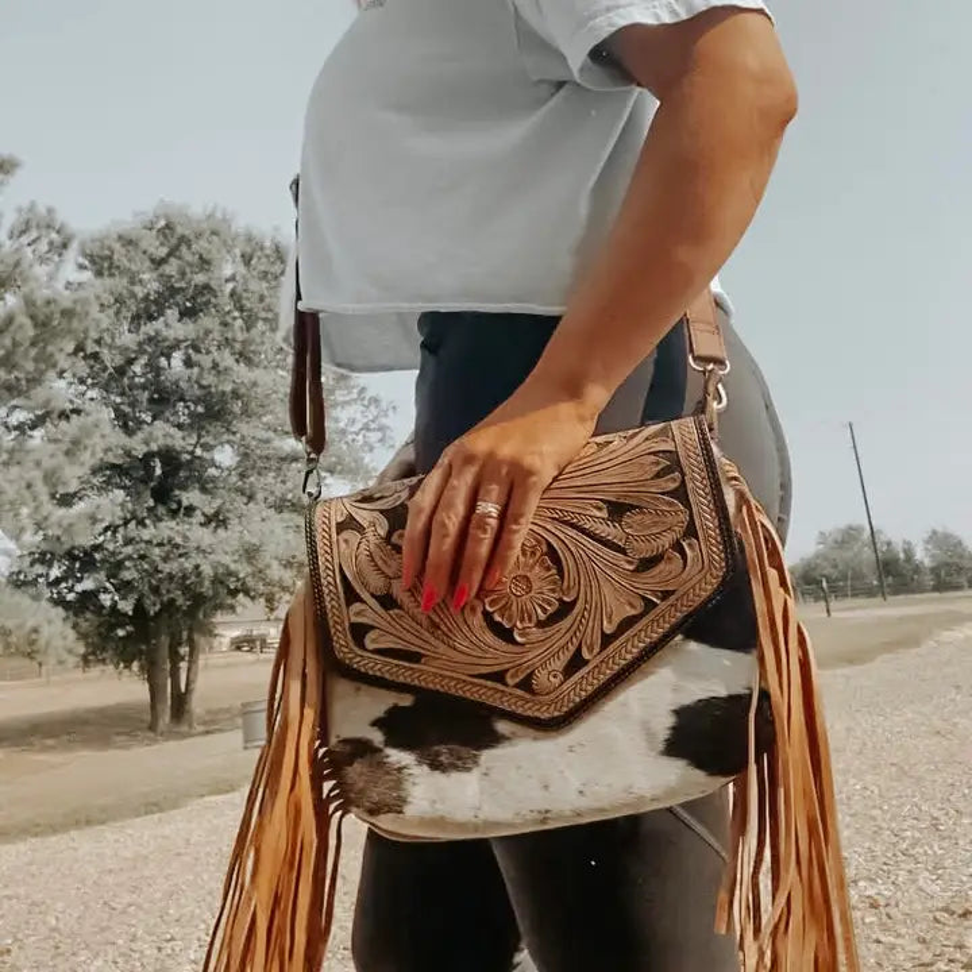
Question: Confirm or deny: the leather purse at (546,689) is wider than 570 mm. Return JSON.
Answer: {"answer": false}

Question: The strap buckle at (712,389) — real length? Report lengths in millimeters. Return JSON.
Answer: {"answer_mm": 51}

Question: What's the camera's distance to the leather purse at (546,689)? Report lengths in millimeters. Return JSON.
Answer: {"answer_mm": 892}

Question: Let me know the depth of the strap buckle at (712,389). Report lengths in millimeters. Return JSON.
Answer: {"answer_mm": 1006}

